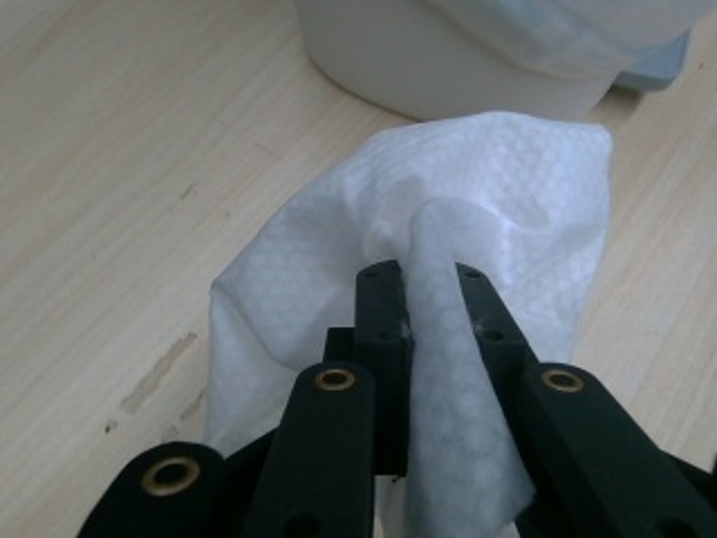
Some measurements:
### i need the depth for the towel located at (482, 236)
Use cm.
About 13.5 centimeters.

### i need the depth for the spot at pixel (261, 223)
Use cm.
About 25.4 centimeters.

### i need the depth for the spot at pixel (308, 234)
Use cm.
About 15.4 centimeters.

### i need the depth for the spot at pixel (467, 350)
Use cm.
About 7.5 centimeters.

